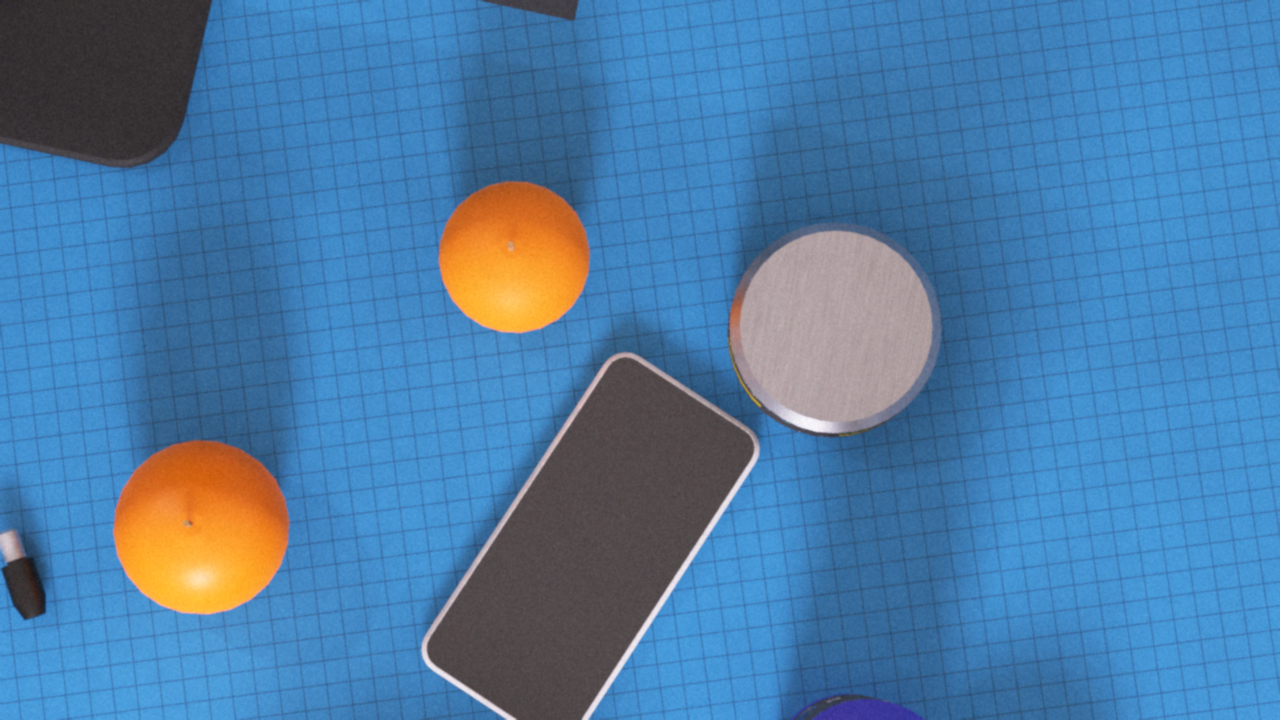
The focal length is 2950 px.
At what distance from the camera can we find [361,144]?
1.220m

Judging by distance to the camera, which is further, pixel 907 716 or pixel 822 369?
pixel 822 369

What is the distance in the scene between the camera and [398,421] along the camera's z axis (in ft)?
3.968

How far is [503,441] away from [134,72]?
0.705ft

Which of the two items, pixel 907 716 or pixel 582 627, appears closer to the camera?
pixel 907 716

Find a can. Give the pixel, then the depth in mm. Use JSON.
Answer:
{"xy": [834, 329], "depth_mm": 1178}

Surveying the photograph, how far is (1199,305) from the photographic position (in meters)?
1.214

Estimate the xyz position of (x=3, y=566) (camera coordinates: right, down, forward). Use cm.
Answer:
(-26.0, 8.4, 120.4)

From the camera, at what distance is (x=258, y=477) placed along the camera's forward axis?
1.160m

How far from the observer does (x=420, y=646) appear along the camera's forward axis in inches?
47.28

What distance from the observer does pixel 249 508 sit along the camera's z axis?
1.149m

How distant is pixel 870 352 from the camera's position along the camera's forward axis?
117.7cm

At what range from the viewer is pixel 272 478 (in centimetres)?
117.1

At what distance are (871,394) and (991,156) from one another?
12.0 cm

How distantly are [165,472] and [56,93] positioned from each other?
0.174 m

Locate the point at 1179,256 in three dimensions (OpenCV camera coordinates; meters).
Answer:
(0.223, -0.043, 1.216)

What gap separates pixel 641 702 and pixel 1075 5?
0.340 m

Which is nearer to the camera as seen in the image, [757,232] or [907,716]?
[907,716]
